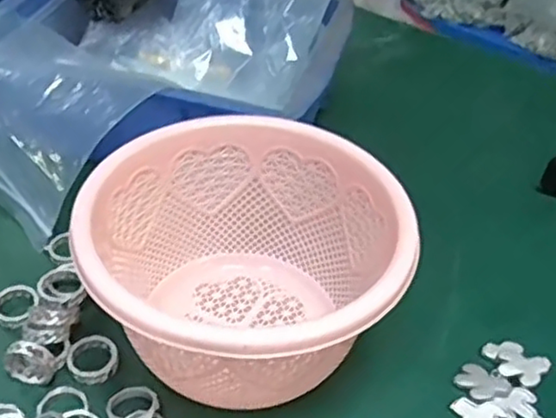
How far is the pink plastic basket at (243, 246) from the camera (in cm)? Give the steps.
Edge pixels: (70, 252), (420, 252)
Physical size ≈ 16.9 cm
Size in the image = 420 - 70 = 350 px
Focal length ≈ 690 px
Depth = focal length * physical size / size in the image = 690 * 16.9 / 350 = 33.3 cm
